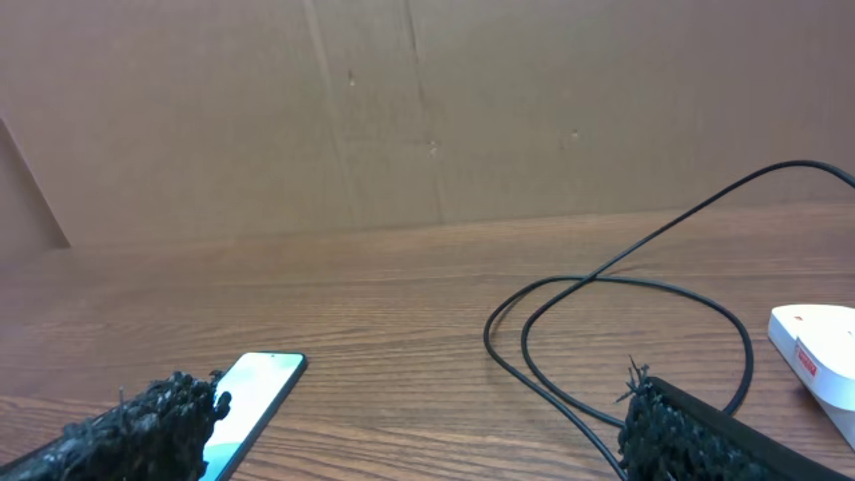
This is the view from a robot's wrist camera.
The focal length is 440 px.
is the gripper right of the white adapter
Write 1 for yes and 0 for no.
0
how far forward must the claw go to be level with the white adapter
approximately 13.4 cm
